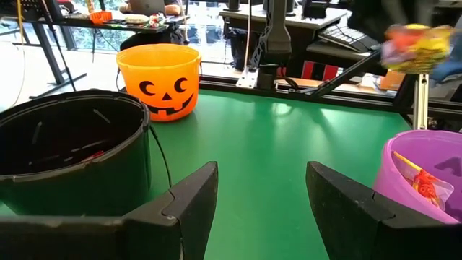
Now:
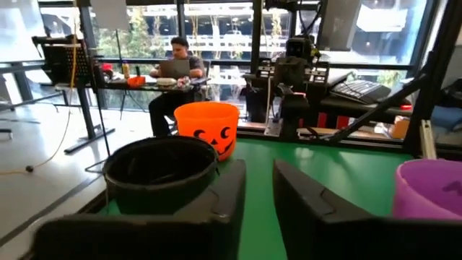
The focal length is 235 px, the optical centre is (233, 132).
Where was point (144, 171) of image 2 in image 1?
[61, 138]
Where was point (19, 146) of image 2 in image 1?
out of view
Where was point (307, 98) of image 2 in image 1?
[292, 43]
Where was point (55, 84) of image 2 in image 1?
[1, 17]
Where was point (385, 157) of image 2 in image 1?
[372, 115]
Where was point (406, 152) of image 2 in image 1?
[396, 110]
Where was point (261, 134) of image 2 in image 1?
[233, 86]
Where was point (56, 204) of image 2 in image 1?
hidden
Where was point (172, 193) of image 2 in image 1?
[64, 184]
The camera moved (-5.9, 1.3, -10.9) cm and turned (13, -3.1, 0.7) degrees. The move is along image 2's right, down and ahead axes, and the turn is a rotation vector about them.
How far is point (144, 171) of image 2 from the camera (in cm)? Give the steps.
In image 1: (61, 138)
Lens distortion: small
Corrected for the turn = (61, 138) rotated by (-13, 3.1, -0.7) degrees = (75, 193)
Shift in x = 75 - 144 = -69 px
Pixels from centre = 75 - 233 = -158 px
Depth = (focal length * move right - pixels from centre * move ahead) / shift = (235 * (-5.9) - (-158) * (-10.9)) / (-69) = (-1386.5 - 1722.2) / (-69) = -3108.7 / (-69) = 45.1 cm
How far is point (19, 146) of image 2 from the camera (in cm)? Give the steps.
In image 1: out of view, so can't triangulate
Depth ≈ 274.3 cm
